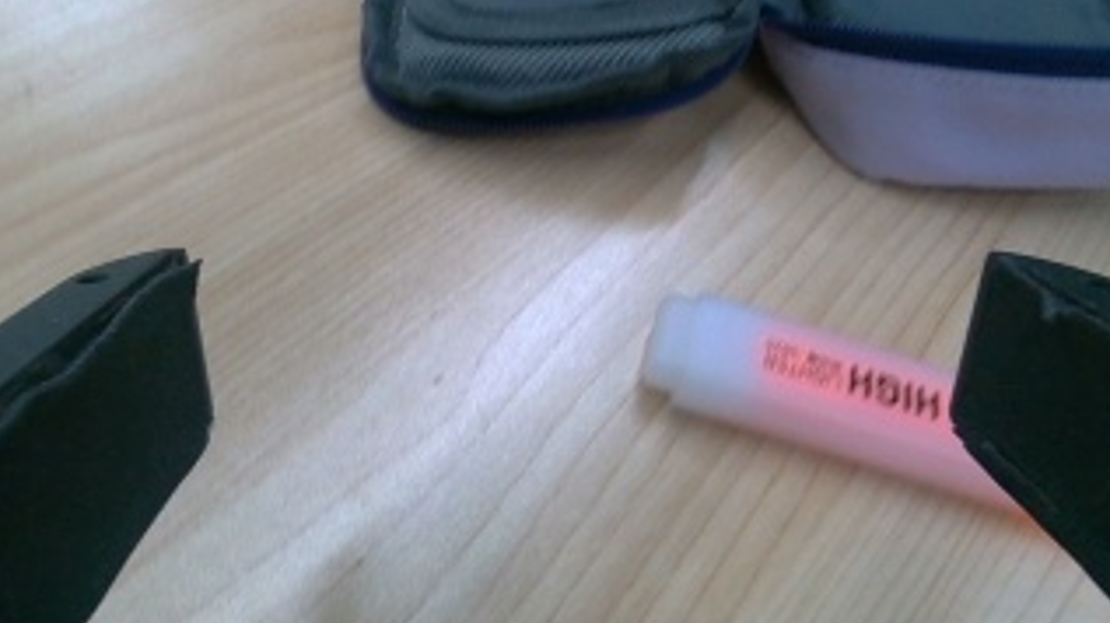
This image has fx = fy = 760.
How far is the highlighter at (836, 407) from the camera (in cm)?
15.6
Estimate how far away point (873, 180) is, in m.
0.200
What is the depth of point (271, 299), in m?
0.168
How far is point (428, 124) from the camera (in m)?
0.193
